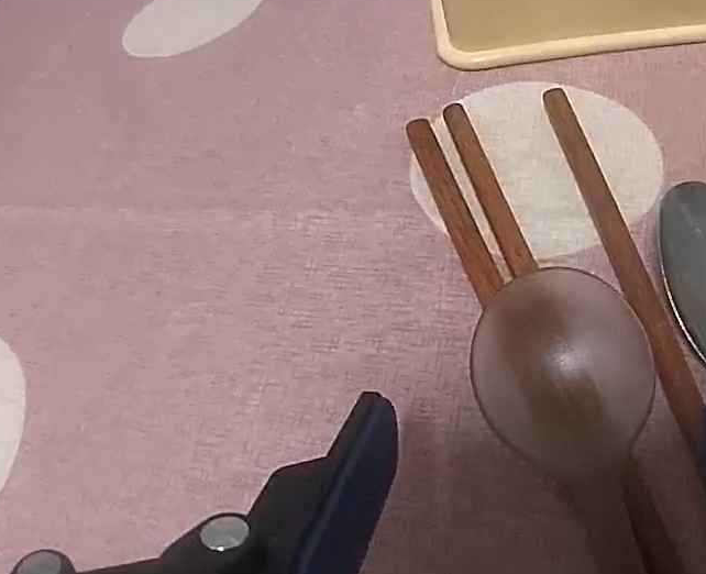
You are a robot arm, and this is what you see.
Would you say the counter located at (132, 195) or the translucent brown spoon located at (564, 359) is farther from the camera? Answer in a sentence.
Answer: The counter is farther.
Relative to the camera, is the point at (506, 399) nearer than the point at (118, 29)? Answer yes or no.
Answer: yes
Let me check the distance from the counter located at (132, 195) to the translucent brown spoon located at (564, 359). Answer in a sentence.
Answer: That's roughly 6.1 in.
